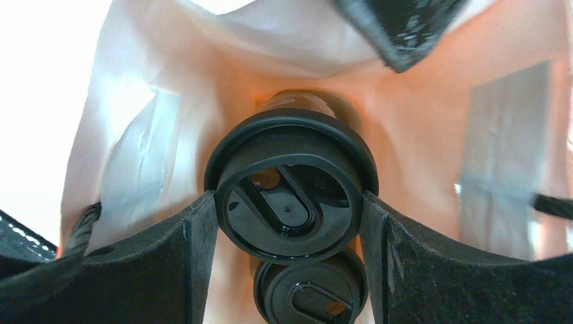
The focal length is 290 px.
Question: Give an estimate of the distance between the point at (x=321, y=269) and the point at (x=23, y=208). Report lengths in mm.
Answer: Somewhere around 319 millimeters.

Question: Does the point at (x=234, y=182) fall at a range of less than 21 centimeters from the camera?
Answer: yes

